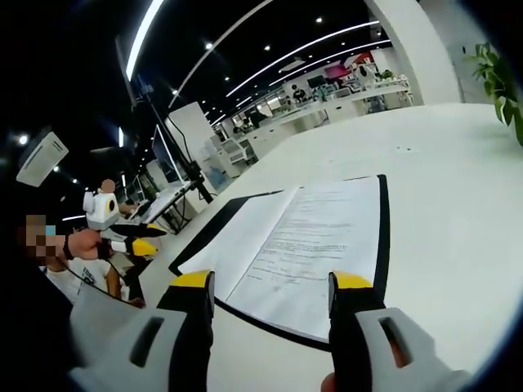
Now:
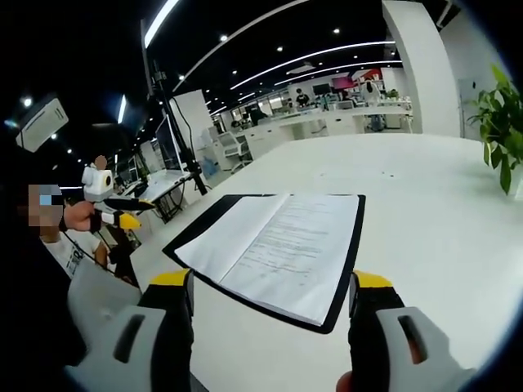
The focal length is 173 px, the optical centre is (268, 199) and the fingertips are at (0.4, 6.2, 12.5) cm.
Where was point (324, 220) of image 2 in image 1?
[342, 210]
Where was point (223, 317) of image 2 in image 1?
[233, 342]
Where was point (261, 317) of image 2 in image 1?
[278, 341]
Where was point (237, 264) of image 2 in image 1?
[245, 276]
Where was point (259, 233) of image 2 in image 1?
[268, 236]
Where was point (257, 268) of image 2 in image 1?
[269, 279]
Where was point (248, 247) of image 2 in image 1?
[256, 254]
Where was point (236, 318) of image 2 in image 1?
[249, 344]
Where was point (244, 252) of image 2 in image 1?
[253, 261]
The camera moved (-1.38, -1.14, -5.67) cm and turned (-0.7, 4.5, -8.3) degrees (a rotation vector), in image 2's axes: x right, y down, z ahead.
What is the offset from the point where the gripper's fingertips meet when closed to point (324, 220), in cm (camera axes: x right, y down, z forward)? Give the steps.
Match in image 1: (342, 210)
Lens distortion: small
Corrected for the turn = (342, 210) rotated by (0.7, -4.5, 8.3) degrees = (324, 217)
Disparity in y = 217 - 220 = -3 px, too small to triangulate
Depth by eye ~ 34.0 cm
Right of the camera ~ 11.4 cm
Down from the camera ~ 4.2 cm
From the fingertips = (right, down, depth) - fingertips = (11.4, 4.2, 34.0) - (0.4, 6.2, 12.5) = (11.0, -2.0, 21.5) cm
Between the fingers? no
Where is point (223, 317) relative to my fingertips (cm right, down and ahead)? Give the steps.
Match in image 1: (233, 342)
Lens distortion: too large to triangulate
Depth by eye ~ 21.5 cm
Right of the camera ~ -6.9 cm
Down from the camera ~ 18.1 cm
From the fingertips = (right, down, depth) - fingertips = (-6.9, 18.1, 21.5) - (0.4, 6.2, 12.5) = (-7.3, 11.9, 9.0) cm
Between the fingers? no
